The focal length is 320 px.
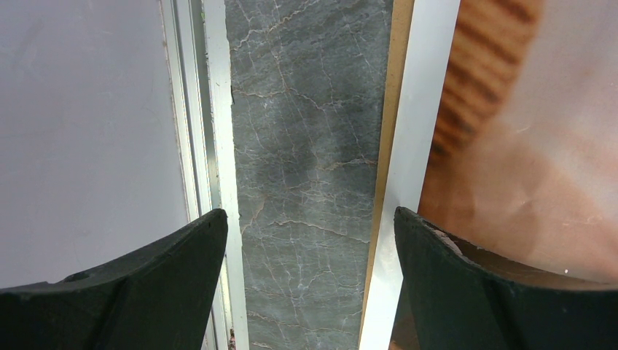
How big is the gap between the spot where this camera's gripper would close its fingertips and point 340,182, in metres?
0.024

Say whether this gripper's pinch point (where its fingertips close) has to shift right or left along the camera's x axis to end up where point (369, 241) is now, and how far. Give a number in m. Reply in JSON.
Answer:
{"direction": "right", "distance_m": 0.031}

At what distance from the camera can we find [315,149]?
158 mm

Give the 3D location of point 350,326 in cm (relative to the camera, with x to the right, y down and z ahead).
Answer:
(2.2, 9.0, 18.8)

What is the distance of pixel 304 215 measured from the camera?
0.566 ft

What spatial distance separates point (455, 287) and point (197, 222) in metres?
0.092

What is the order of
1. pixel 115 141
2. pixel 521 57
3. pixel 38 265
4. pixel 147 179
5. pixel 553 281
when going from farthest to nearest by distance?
pixel 147 179 > pixel 115 141 > pixel 38 265 > pixel 521 57 > pixel 553 281

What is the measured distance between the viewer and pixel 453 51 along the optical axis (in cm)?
12.1

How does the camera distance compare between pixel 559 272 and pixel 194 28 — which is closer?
pixel 559 272

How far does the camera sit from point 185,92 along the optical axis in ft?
0.729

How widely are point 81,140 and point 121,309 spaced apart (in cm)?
15.5

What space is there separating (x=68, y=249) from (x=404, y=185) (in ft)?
0.628

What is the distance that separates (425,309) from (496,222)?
0.184ft

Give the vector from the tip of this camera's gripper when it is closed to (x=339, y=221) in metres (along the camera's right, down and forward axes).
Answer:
(0.015, 0.005, 0.017)

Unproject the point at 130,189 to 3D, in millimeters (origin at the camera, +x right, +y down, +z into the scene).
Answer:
(-127, 10, 217)

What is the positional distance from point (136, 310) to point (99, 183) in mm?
156

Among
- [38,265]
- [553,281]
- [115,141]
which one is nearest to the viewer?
[553,281]

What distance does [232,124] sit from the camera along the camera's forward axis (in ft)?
0.556

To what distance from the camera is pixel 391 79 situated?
0.436ft

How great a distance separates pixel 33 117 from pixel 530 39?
0.734 feet

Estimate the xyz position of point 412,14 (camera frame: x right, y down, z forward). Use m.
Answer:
(0.038, -0.063, 0.122)

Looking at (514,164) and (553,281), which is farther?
(514,164)

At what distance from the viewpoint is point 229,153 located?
183 millimetres

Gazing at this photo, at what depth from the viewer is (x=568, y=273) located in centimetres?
13.3

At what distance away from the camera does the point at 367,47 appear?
133mm

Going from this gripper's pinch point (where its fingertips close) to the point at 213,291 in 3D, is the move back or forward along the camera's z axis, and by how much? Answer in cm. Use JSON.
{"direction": "back", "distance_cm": 2.3}

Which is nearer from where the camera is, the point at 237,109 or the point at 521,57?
the point at 521,57
